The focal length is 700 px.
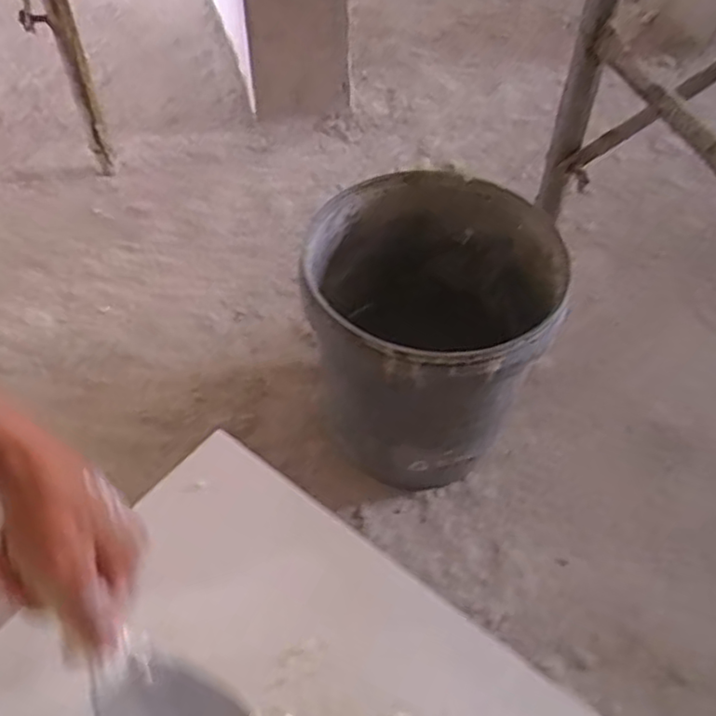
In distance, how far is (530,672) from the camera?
1.678 feet

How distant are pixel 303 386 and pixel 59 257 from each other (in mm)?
545

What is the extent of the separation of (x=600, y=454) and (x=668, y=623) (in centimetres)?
25.2

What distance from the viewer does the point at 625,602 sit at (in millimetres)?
909

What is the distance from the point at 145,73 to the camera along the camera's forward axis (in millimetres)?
1741

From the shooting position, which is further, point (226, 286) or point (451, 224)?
point (226, 286)

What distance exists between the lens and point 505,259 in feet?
3.183

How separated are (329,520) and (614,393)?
72.3 cm

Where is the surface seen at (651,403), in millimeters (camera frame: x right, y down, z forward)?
(470, 73, 1123)

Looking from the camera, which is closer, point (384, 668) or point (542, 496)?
point (384, 668)

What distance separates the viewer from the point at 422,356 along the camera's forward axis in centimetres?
72.7

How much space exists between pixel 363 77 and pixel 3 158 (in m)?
0.848

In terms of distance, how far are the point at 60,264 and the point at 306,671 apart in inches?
39.11

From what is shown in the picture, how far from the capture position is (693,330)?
1269 millimetres

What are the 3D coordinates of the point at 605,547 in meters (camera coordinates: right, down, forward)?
(0.337, 0.259, 0.955)

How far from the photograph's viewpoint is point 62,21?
1.186 meters

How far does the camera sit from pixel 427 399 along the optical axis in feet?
2.527

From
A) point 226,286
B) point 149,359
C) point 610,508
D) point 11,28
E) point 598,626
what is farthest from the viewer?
point 11,28

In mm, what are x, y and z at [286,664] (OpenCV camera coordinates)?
(-52, 222, 509)

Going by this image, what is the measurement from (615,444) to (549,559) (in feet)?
0.756

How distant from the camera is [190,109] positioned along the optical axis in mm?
1639

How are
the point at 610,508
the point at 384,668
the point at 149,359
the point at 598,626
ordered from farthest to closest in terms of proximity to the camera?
the point at 149,359, the point at 610,508, the point at 598,626, the point at 384,668

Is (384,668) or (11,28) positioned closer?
(384,668)
